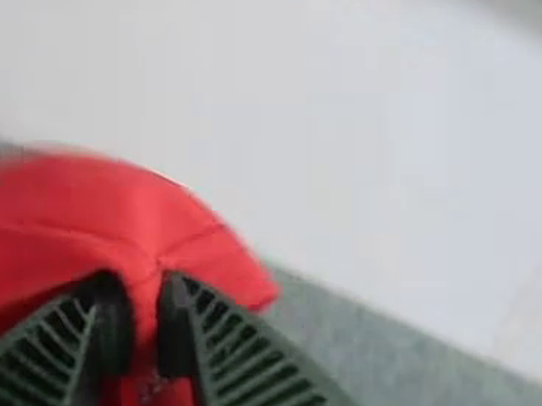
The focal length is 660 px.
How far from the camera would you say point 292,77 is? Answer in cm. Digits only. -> 38.3
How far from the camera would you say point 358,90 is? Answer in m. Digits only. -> 0.384
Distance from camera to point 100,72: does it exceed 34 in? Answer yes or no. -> no
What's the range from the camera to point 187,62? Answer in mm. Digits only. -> 383
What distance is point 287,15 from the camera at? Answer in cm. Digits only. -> 36.6
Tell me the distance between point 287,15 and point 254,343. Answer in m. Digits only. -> 0.290
